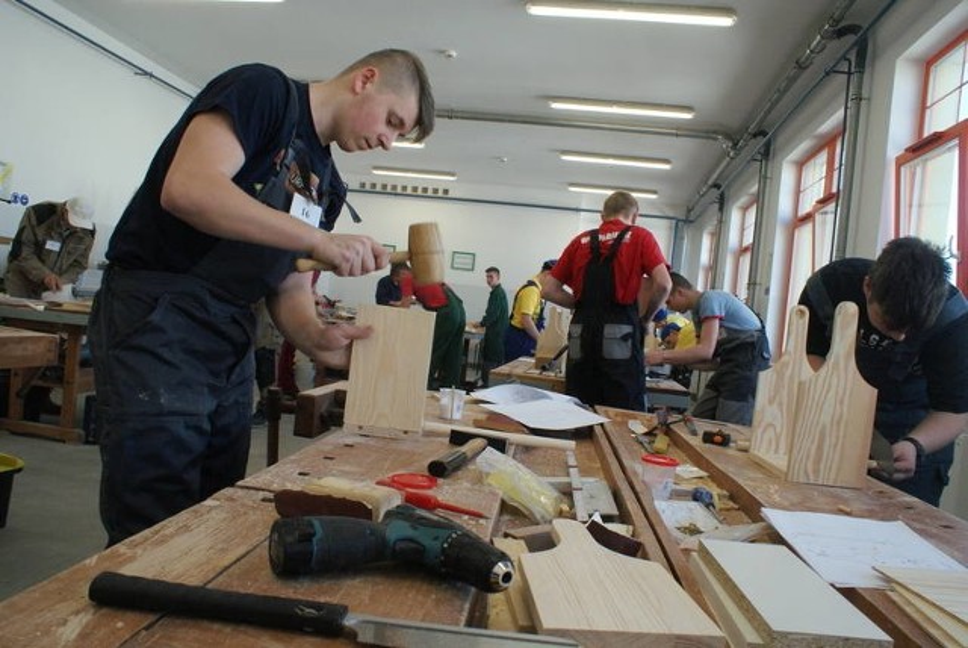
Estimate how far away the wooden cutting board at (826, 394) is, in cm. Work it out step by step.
Opposite edges: (849, 302), (825, 486)
Real size ≈ 39.6 cm
Apparent size = √((849 - 825)² + (486 - 302)²) = 186 px
Focal length ≈ 680 px
Depth = focal length · real size / apparent size = 680 · 39.6 / 186 = 144.8 cm
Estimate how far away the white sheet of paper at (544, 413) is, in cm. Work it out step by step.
Opposite edges: (483, 406), (606, 419)
Real size ≈ 34.6 cm
Apparent size = √((606 - 483)² + (419 - 406)²) = 124 px
Depth = focal length · real size / apparent size = 680 · 34.6 / 124 = 189.7 cm
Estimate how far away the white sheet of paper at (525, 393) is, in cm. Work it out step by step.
Opposite edges: (472, 397), (575, 398)
Real size ≈ 33.3 cm
Apparent size = √((575 - 472)² + (398 - 397)²) = 103 px
Depth = focal length · real size / apparent size = 680 · 33.3 / 103 = 219.8 cm
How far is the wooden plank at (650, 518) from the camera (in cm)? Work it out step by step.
Opposite edges: (607, 421), (705, 611)
Real size ≈ 34.7 cm
Apparent size = √((705 - 607)² + (611 - 421)²) = 214 px
Depth = focal length · real size / apparent size = 680 · 34.7 / 214 = 110.3 cm
